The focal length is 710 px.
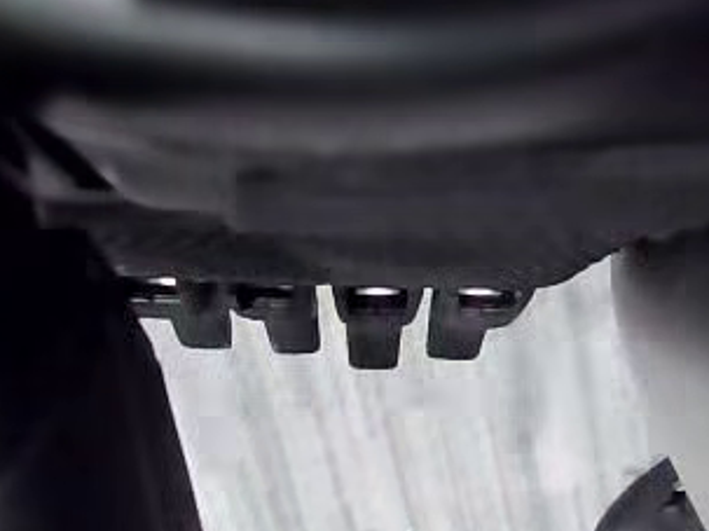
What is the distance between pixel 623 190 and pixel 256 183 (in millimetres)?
31

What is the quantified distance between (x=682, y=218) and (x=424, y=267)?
0.03 meters

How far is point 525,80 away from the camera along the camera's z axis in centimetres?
5.4

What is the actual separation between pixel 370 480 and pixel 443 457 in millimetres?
79

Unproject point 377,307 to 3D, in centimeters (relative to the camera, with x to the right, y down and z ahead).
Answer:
(0.4, 0.7, 11.8)

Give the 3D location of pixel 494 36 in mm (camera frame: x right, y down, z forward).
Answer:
(10, -16, 52)

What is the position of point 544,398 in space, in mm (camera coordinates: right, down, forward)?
(173, 122, 625)

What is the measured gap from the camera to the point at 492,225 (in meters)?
0.07

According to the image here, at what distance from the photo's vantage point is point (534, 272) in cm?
8.4

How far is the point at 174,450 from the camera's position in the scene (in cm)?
8.1

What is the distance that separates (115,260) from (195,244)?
0.033 feet

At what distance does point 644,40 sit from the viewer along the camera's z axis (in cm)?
5.2

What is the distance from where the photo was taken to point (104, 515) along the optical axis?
2.46 inches

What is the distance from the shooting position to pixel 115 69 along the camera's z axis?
0.178ft

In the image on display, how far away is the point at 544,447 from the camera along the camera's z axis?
2.081 feet

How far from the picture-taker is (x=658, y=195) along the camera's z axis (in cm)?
6.2
